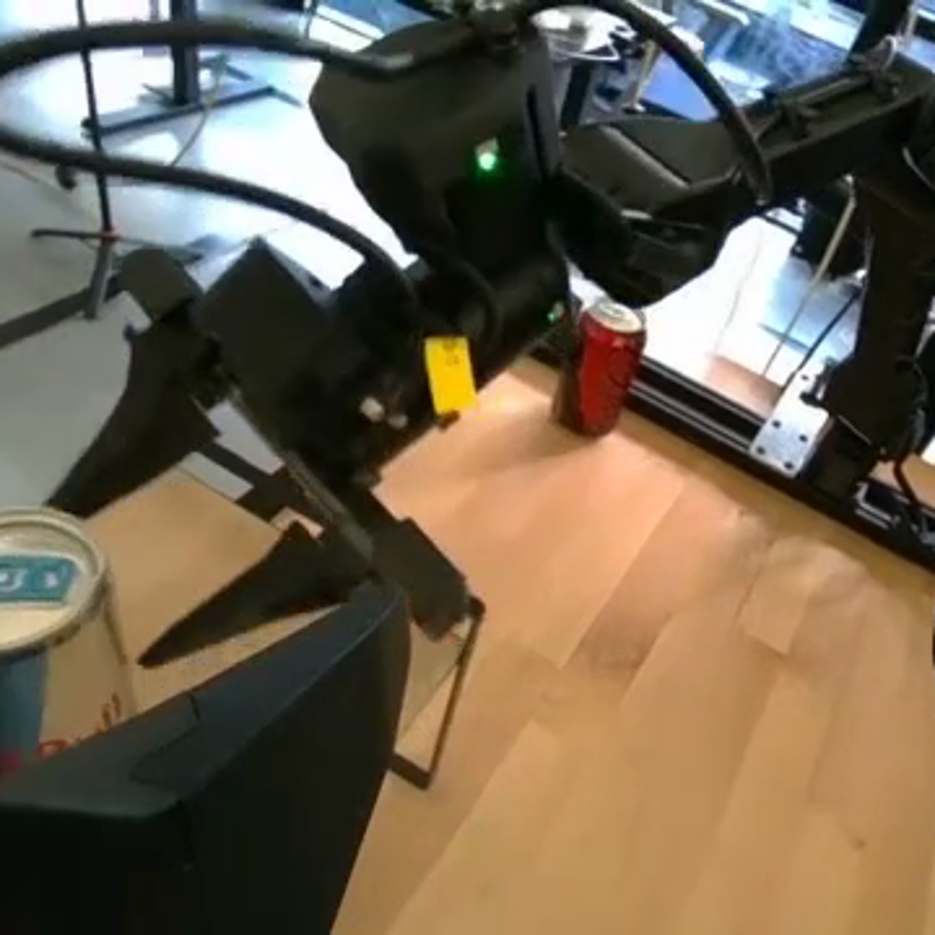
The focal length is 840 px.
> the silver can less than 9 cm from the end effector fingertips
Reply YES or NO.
NO
